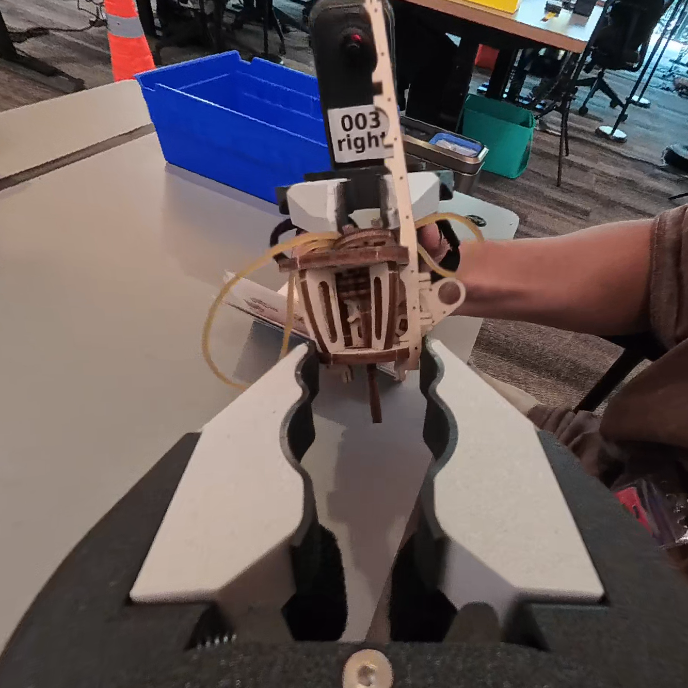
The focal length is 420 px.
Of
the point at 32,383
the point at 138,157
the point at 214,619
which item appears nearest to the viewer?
the point at 214,619

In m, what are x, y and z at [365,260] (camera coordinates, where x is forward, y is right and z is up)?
(0.121, 0.007, 0.023)

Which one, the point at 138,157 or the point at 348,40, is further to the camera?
the point at 138,157

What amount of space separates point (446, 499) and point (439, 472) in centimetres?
1.3

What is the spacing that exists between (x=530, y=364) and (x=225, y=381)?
1279 mm

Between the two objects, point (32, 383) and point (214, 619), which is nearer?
point (214, 619)

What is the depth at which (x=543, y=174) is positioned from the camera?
8.408ft

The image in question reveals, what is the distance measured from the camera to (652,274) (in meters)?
0.343

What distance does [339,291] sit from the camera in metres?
0.128

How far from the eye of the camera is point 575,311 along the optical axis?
1.228 feet

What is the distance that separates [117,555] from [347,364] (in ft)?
0.256

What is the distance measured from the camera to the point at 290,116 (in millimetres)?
724

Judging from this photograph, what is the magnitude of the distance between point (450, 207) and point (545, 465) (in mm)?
647

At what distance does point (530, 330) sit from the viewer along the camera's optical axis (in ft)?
5.011

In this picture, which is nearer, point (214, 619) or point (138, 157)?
point (214, 619)

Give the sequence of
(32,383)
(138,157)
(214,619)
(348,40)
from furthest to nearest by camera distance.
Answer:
(138,157)
(32,383)
(348,40)
(214,619)

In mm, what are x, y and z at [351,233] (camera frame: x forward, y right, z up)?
(133, 4, 33)

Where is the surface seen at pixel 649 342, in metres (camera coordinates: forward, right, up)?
(0.388, 0.302, 0.000)

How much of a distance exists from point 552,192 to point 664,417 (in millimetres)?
2500

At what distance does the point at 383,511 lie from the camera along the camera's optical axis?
30.4 centimetres

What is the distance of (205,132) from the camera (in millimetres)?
578

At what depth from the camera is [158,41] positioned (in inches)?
121.09

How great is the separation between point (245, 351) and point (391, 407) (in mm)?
149
